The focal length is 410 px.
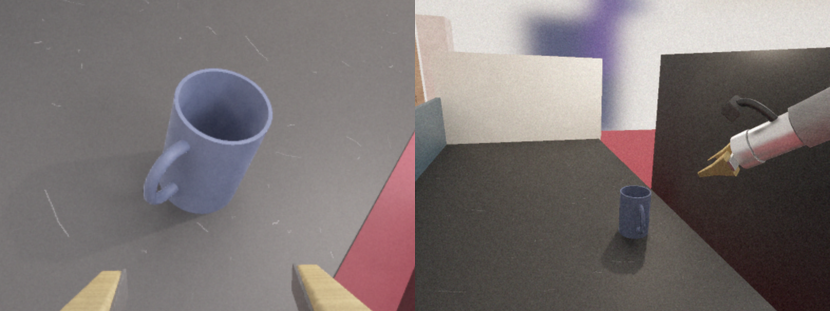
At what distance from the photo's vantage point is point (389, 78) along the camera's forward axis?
549mm

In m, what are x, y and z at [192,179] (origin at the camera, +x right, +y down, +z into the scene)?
(-0.012, 0.020, 0.330)

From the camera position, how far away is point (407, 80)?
1.822 feet

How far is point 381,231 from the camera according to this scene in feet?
4.295

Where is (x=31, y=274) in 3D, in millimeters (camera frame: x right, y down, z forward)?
(-135, 91, 314)

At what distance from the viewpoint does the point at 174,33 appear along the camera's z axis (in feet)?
1.679

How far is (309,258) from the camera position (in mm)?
370

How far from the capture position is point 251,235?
371 millimetres

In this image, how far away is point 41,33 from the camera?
1.522 feet

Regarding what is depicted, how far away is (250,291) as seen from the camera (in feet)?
1.119

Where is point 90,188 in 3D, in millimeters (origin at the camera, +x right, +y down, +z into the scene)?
(-105, 29, 365)

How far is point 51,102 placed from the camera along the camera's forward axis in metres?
0.411
